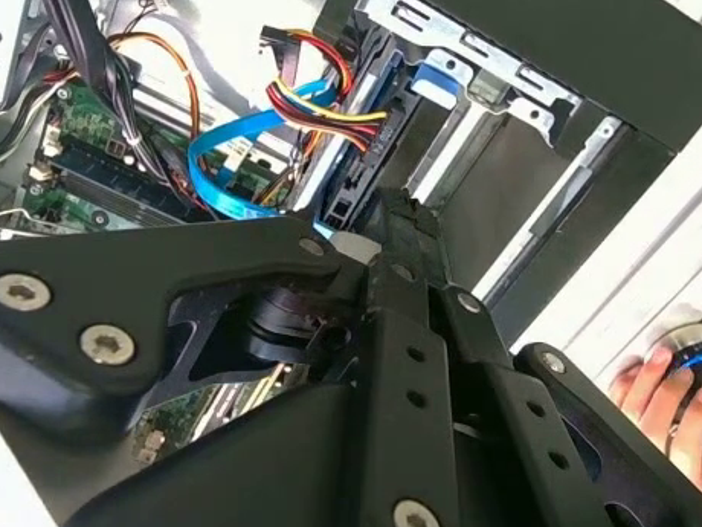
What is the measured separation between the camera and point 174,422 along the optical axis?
48.8cm

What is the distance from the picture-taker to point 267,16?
35.1cm

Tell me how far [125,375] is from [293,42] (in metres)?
0.18

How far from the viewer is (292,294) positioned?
11.0 centimetres

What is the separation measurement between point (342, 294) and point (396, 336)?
2.8 centimetres

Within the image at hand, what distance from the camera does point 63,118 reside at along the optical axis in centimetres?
37.1

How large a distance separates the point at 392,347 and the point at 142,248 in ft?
0.13

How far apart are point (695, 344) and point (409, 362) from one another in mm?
436

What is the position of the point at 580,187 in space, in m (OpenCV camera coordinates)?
(0.084, -0.028, 0.219)

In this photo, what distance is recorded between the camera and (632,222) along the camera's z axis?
0.42m

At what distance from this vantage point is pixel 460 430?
94 millimetres

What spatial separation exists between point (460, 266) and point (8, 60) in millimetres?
232

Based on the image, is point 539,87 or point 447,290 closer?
point 447,290

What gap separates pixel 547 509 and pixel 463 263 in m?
0.26

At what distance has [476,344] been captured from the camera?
115 mm

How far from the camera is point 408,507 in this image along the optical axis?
0.210 ft

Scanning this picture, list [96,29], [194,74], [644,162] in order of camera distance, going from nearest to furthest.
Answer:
1. [644,162]
2. [96,29]
3. [194,74]

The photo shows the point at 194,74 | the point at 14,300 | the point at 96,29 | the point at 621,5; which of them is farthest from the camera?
the point at 194,74

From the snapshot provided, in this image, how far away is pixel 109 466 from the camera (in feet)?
0.22

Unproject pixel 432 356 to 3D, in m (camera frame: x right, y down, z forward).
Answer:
(0.013, 0.014, 0.093)

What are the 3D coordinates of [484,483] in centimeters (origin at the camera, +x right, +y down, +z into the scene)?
(1.9, 3.1, 8.4)

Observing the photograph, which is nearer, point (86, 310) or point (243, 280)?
point (86, 310)

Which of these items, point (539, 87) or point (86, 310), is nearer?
point (86, 310)
